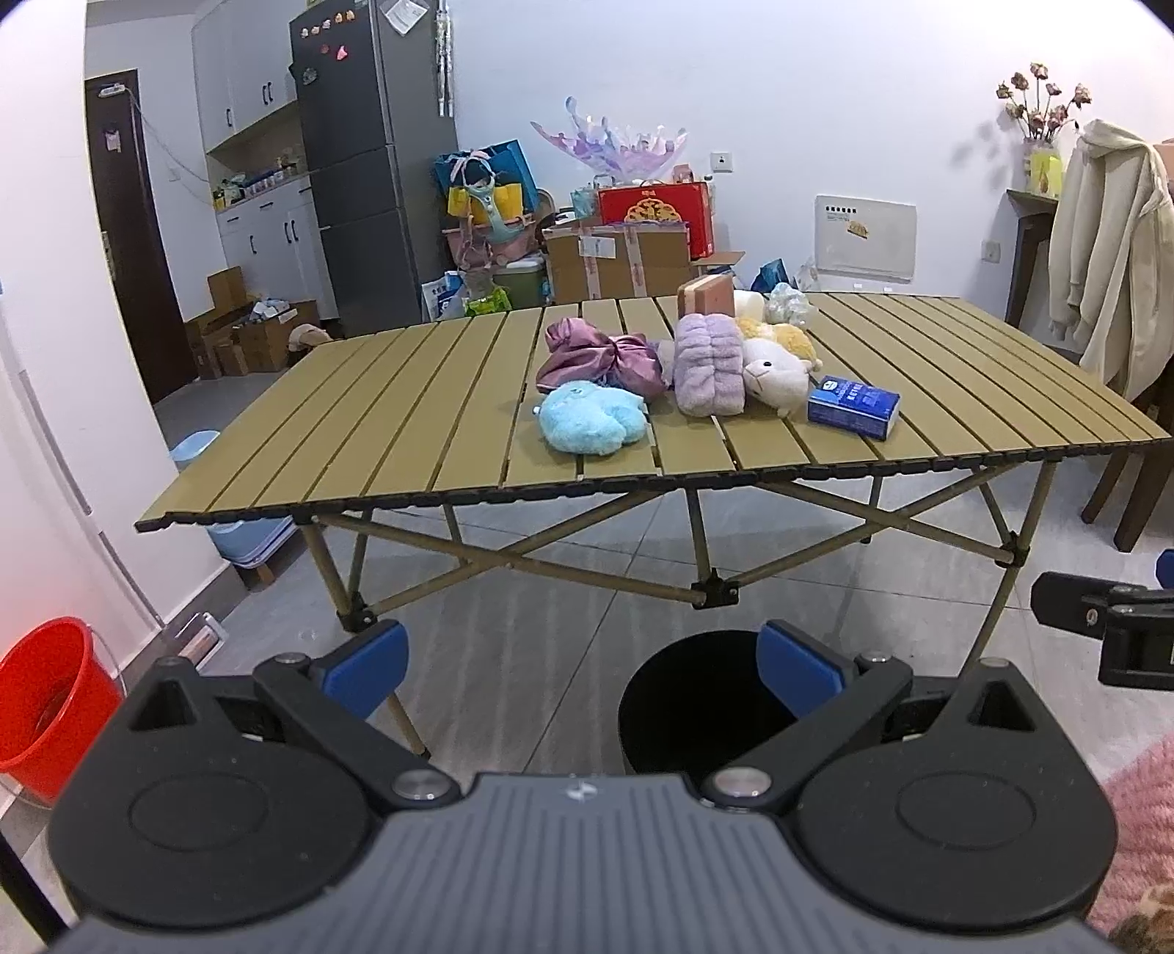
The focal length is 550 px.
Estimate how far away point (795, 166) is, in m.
1.846
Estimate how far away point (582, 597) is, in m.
1.004
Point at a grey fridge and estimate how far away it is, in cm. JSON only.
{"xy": [373, 124], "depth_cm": 178.8}
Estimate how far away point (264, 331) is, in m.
2.488
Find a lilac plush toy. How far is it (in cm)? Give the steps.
Position in the image: (706, 365)
Edges: (673, 367), (742, 363)
Size in pixels = √((742 - 673)² + (367 - 363)²) = 69 px
True size ≈ 6.0 cm
Distance = focal length · true size / size in pixels = 550 · 6.0 / 69 = 47.8 cm
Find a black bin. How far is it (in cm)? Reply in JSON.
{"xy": [695, 707], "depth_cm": 60.7}
